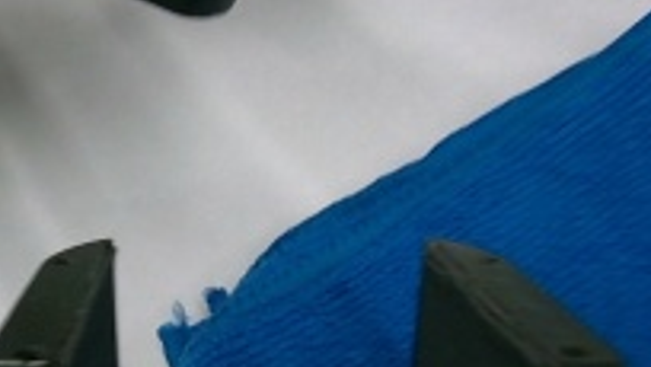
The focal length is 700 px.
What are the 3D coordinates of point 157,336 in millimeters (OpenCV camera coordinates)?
(-40, 36, 159)

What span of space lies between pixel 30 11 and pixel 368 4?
0.12 meters

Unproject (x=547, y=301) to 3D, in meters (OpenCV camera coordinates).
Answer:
(0.026, 0.014, 0.086)

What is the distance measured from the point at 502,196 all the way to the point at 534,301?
0.07 metres

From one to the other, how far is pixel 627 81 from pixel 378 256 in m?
0.06

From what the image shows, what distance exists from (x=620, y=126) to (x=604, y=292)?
0.120 ft

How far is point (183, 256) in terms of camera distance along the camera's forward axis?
6.75 inches

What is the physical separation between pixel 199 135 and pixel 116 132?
0.088 ft

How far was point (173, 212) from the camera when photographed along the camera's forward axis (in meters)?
0.18

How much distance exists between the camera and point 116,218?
0.18 m

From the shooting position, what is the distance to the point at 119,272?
17.1cm

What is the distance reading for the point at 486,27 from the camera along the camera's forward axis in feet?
0.67

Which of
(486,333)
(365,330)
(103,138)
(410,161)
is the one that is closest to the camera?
(486,333)

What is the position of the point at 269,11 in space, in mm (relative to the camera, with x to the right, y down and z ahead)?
(-18, -54, 223)

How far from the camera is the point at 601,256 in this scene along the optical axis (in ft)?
0.47

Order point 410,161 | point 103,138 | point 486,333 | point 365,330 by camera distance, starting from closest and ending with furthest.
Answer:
point 486,333 → point 365,330 → point 410,161 → point 103,138

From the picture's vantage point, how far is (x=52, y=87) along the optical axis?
8.61 inches

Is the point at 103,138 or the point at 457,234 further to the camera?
the point at 103,138

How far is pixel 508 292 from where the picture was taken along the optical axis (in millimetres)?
89

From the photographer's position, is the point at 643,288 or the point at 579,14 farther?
the point at 579,14

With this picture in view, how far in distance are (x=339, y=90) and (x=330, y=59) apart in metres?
0.01

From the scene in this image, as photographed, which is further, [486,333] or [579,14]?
[579,14]

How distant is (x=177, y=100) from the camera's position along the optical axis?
20.6cm
